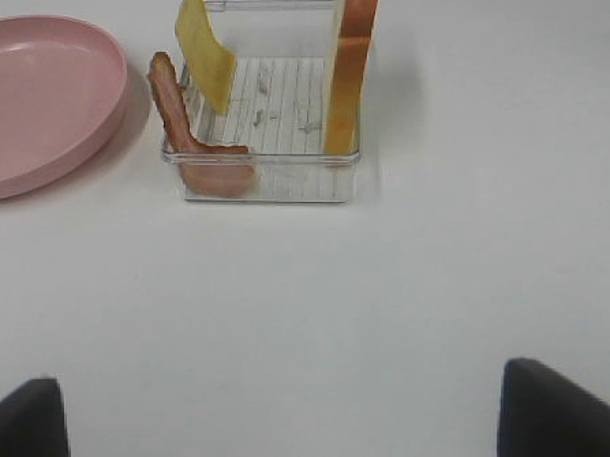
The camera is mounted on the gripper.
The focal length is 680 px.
I want to know how far the spot at 355,158 is from the camera.
About 44.6 centimetres
From the spot at 399,218, how far is the spot at 247,367?
About 15.0 centimetres
How far does the spot at 247,367 lie from the point of view of this shot?
About 39.4 centimetres
In this picture, how far from the camera is the spot at 397,323?
About 41.2 centimetres
How far away from the viewer does the spot at 399,218 sit?
About 46.8 centimetres
How far do you reckon the spot at 397,323 is from the spot at 493,363?
About 5.8 centimetres
